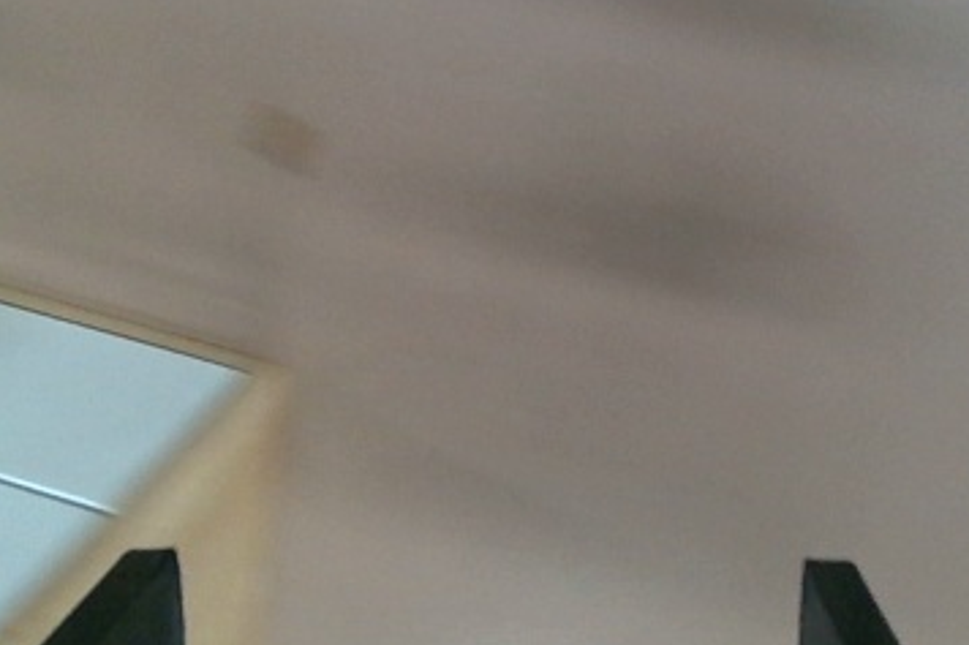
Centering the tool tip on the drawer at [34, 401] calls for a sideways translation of 195 millimeters left.
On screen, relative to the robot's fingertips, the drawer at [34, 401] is higher.
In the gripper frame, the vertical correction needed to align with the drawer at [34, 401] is 48 millimeters down.
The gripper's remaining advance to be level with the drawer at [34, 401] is 240 millimeters.
